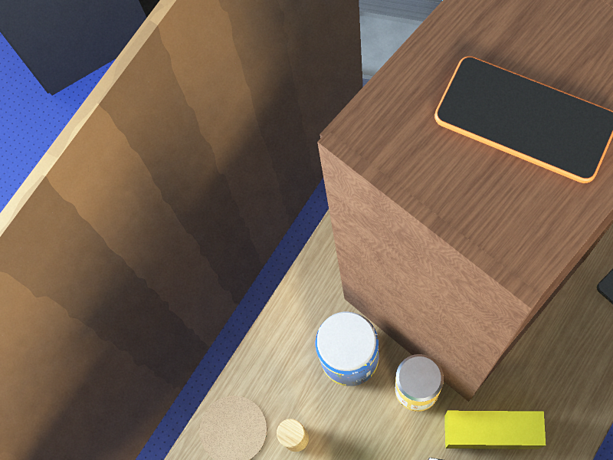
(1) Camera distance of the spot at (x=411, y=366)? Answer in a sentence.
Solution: Measured from the camera, the spot at (x=411, y=366) is 1.30 meters away.
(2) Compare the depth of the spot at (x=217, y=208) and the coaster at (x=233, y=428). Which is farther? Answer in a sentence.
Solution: Between the spot at (x=217, y=208) and the coaster at (x=233, y=428), the one lying at greater depth is the spot at (x=217, y=208).
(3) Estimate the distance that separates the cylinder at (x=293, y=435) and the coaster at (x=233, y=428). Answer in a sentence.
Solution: Between the cylinder at (x=293, y=435) and the coaster at (x=233, y=428), the distance is 0.13 meters.
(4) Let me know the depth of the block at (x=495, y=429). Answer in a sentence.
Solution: In camera coordinates, the block at (x=495, y=429) has a depth of 1.32 meters.
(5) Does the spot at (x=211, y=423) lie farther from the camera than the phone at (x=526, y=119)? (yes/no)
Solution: Yes.
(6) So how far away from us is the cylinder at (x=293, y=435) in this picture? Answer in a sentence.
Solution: The cylinder at (x=293, y=435) appears at a camera distance of 1.33 meters.
